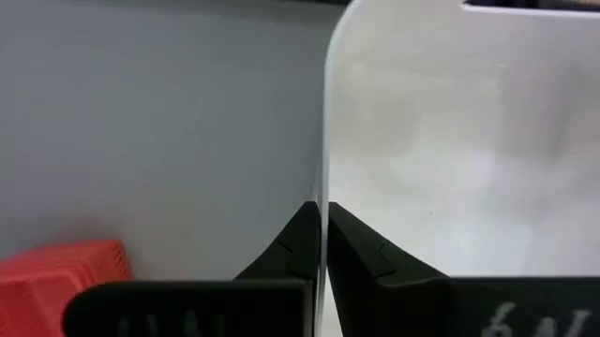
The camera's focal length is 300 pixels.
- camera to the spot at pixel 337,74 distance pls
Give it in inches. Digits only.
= 5.6
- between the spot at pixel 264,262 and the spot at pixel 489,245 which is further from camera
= spot at pixel 489,245
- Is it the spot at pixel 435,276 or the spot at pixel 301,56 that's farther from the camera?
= spot at pixel 301,56
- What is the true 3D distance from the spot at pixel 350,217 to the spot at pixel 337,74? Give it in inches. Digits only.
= 3.0
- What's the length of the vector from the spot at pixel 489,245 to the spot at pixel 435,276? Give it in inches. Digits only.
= 5.6
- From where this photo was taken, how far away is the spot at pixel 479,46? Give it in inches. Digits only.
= 5.7
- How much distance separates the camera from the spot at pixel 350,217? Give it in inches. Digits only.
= 3.6
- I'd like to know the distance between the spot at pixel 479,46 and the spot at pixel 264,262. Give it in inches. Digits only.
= 5.7
